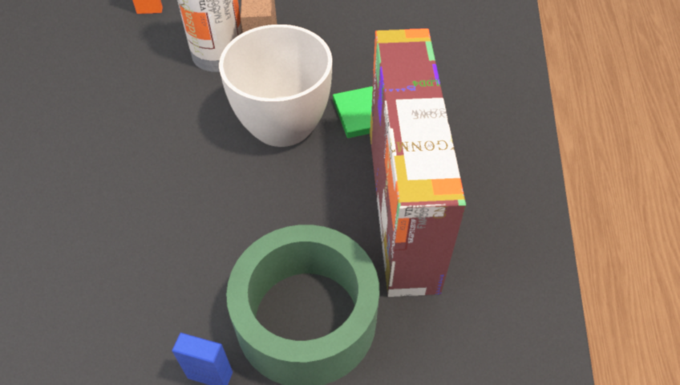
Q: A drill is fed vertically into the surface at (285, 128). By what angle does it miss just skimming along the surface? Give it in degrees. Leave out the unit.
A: 11
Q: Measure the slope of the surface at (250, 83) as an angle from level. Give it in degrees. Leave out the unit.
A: 73
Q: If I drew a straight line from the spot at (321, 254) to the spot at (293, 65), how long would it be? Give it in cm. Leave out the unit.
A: 20
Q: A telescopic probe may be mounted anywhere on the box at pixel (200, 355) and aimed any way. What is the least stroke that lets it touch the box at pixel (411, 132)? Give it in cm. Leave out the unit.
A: 13
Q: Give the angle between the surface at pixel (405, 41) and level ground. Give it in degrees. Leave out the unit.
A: 0
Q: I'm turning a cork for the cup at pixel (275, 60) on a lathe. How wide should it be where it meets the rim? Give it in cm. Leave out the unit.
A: 9
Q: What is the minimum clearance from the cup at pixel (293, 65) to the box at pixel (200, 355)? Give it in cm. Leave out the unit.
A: 19
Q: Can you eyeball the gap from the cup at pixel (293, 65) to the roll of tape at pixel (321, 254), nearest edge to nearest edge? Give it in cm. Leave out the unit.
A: 10
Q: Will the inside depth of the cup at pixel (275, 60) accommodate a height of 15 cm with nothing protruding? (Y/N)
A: N.
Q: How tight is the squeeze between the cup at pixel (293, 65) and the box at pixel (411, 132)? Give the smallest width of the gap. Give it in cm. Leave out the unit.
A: 4
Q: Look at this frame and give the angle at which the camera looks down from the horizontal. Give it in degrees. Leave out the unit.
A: 54
